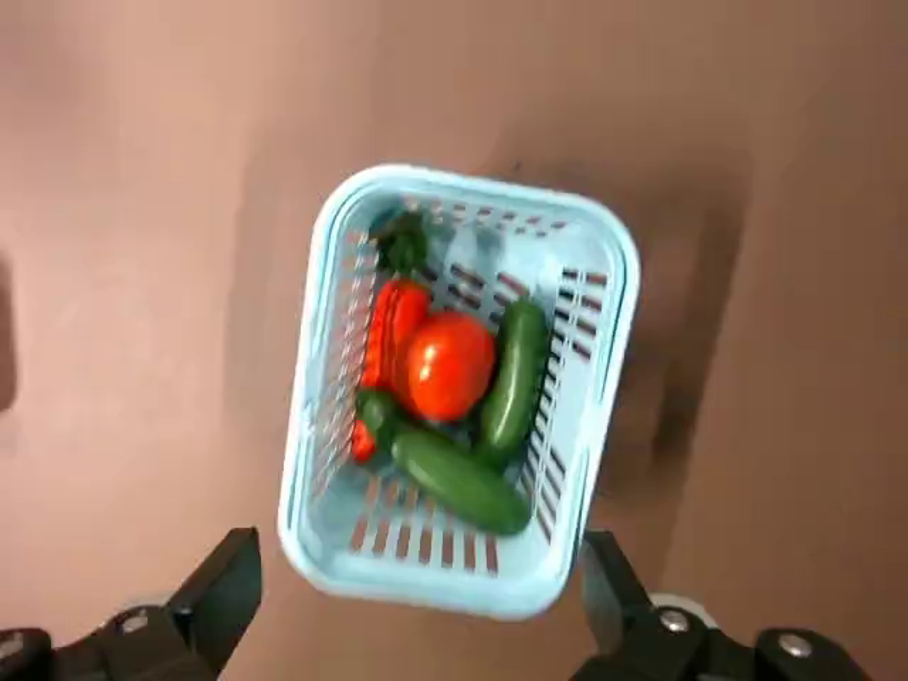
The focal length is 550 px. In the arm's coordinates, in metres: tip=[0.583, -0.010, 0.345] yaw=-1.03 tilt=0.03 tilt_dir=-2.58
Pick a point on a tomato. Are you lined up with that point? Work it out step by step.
Tomato: at (450, 365)
Going straight down, the gripper lands at: (445, 362)
Gap right in the picture ≈ 0.003 m
Gap up in the picture ≈ -0.002 m
Picture right, in the arm's axes = (cos(yaw), sin(yaw)) = (cos(-1.03), sin(-1.03)) = (0.515, -0.857)
Picture up, in the arm's axes = (-sin(yaw), cos(yaw)) = (0.857, 0.515)
Move = gap right * picture right + gap up * picture up = 0.003 * (0.515, -0.857) + (-0.002) * (0.857, 0.515) = (0.000, -0.004) m
New position = tip + move = (0.583, -0.010) + (0.000, -0.004) = (0.583, -0.014) m
Distance to move = sqrt(0.000^2 + (-0.004)^2) = 0.004 m
Lined up (within 0.02 m)? 0.004 < 0.02, so yes
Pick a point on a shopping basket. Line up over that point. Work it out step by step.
Shopping basket: at (331, 305)
Going straight down, the gripper lands at: (445, 362)
Gap right in the picture ≈ -0.069 m
Gap up in the picture ≈ 0.050 m
Picture right, in the arm's axes = (cos(yaw), sin(yaw)) = (cos(-1.03), sin(-1.03)) = (0.515, -0.857)
Picture up, in the arm's axes = (-sin(yaw), cos(yaw)) = (0.857, 0.515)
Move = gap right * picture right + gap up * picture up = -0.069 * (0.515, -0.857) + 0.050 * (0.857, 0.515) = (0.007, 0.085) m
New position = tip + move = (0.583, -0.010) + (0.007, 0.085) = (0.590, 0.075) m
Distance to move = sqrt(0.007^2 + 0.085^2) = 0.085 m
Lined up before moving (within 0.02 m)? 0.085 >= 0.02, so no
